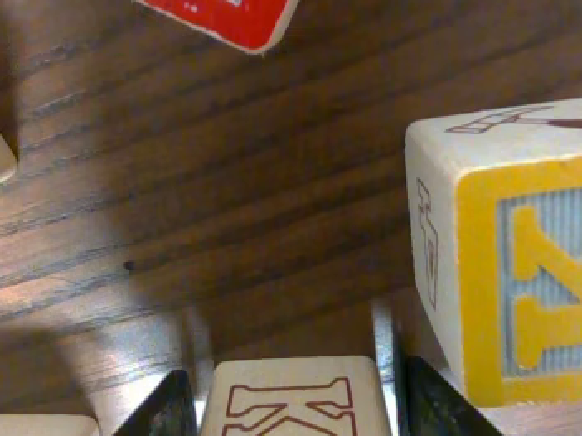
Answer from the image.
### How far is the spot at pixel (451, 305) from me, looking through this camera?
around 64 mm

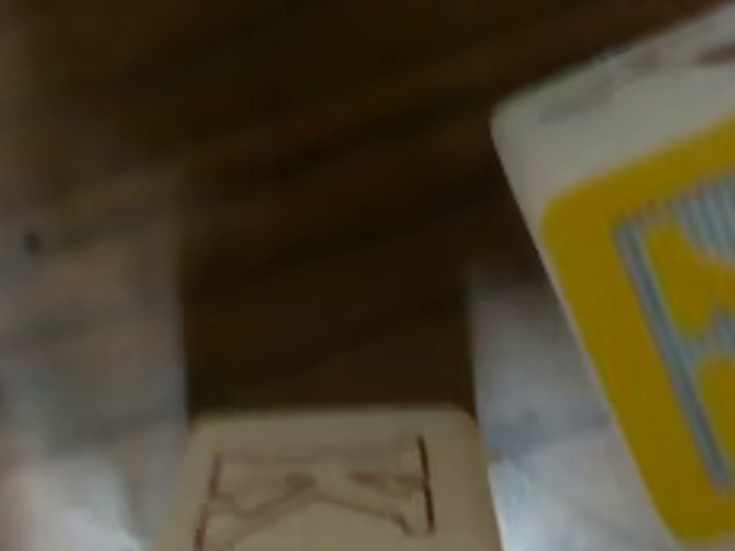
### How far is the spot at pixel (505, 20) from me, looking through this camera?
around 93 mm

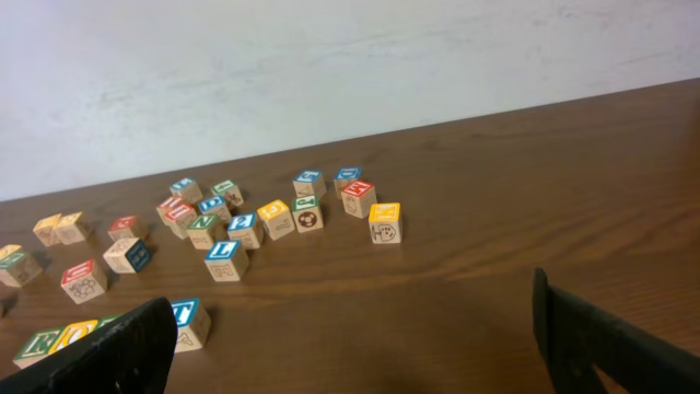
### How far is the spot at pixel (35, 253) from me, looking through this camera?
around 491 mm

